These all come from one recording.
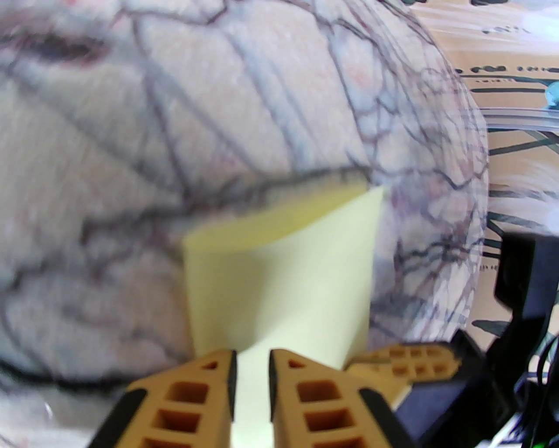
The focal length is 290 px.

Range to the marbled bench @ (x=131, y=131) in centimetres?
6.8
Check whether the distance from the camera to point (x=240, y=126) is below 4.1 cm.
Nope.
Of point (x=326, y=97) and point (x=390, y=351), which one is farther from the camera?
point (x=390, y=351)
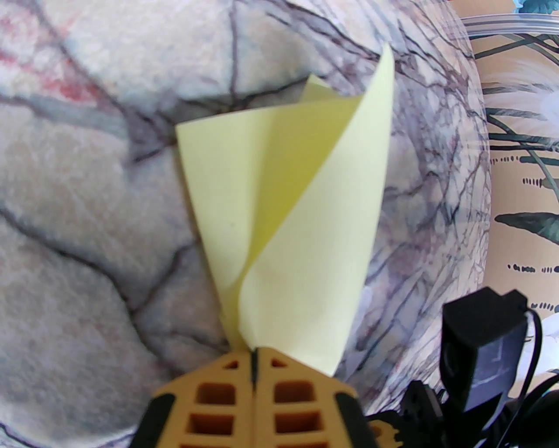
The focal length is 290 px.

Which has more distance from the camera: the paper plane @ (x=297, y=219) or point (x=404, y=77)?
point (x=404, y=77)
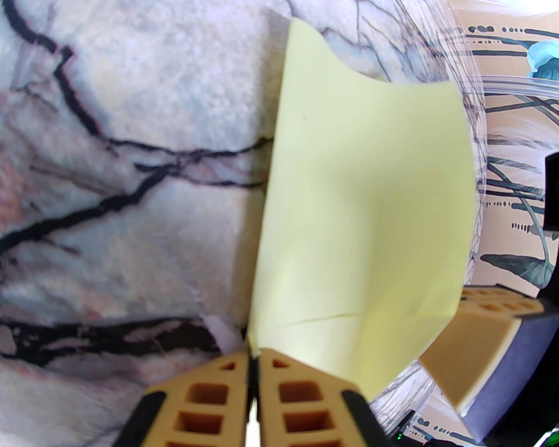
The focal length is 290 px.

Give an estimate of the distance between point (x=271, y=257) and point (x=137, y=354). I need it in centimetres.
5.0
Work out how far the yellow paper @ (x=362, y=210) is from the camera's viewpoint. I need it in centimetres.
11.6
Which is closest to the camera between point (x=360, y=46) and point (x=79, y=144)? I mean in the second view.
point (x=79, y=144)
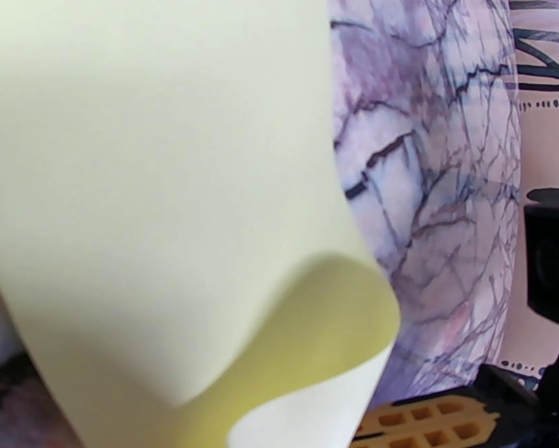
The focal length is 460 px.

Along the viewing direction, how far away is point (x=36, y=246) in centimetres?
6.2
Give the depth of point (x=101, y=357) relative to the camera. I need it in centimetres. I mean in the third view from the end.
6.8
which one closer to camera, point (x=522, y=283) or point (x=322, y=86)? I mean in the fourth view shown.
point (x=322, y=86)
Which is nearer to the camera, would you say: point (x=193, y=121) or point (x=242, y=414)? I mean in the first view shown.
point (x=193, y=121)
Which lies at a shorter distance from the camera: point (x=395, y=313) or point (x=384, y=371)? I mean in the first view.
point (x=384, y=371)
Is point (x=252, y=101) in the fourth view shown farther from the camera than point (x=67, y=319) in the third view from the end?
Yep.
